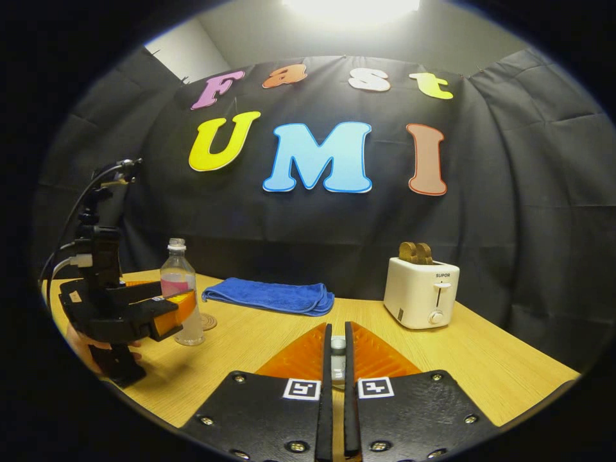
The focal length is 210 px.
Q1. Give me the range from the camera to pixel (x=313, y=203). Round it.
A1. 62 centimetres

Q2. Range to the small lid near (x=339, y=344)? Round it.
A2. 11 centimetres

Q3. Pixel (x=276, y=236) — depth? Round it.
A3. 64 centimetres

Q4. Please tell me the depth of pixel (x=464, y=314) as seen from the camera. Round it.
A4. 40 centimetres

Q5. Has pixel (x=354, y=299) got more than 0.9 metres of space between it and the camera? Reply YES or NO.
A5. NO

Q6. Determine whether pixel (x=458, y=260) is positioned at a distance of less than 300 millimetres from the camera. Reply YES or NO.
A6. NO

